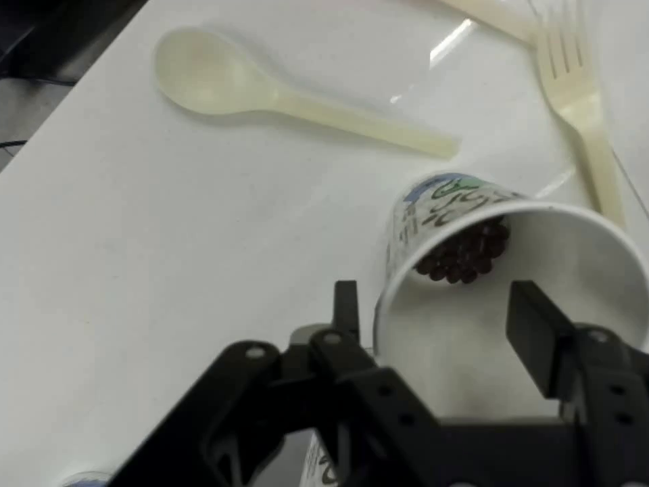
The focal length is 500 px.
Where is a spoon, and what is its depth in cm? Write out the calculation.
Position in the image: (215, 74)
Edge pixels: (154, 58), (457, 143)
Span in pixels = √((457 − 154)² + (143 − 58)²) = 315 px
Actual span ≈ 15.1 cm
Distance from the camera = focal length × actual span / span in pixels = 500 × 15.1 / 315 = 24.0 cm
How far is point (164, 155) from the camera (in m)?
0.249
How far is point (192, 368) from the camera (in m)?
0.294
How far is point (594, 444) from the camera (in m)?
0.081
